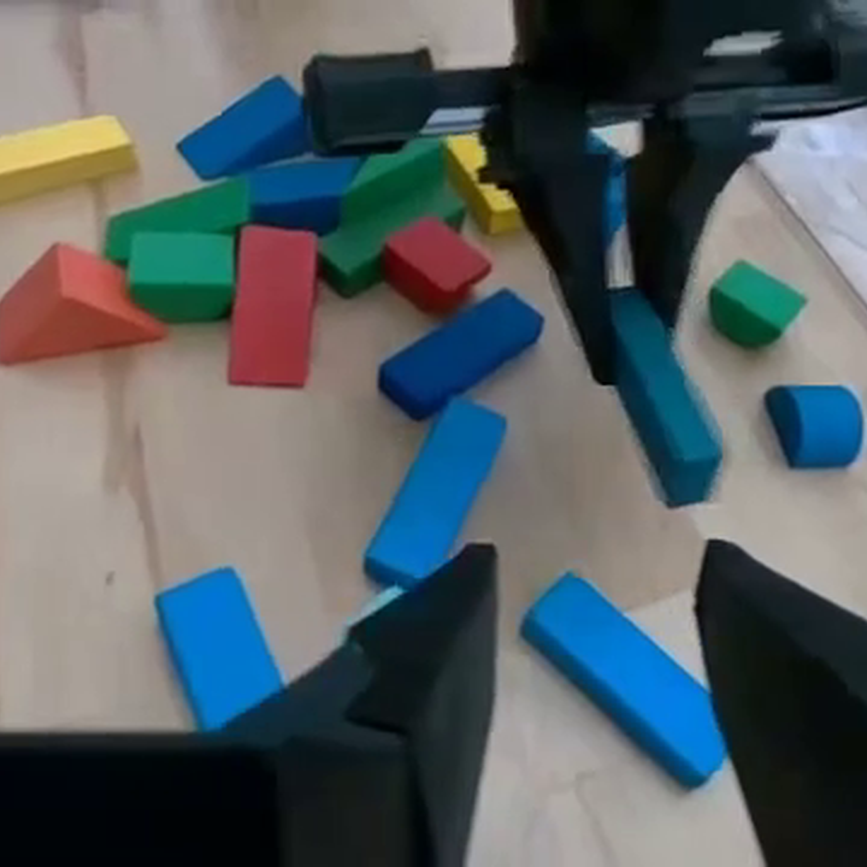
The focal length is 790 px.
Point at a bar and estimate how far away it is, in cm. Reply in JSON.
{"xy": [656, 398], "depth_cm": 22.3}
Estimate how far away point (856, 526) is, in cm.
31.8
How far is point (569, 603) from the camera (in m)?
0.260
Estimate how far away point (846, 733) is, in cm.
6.7
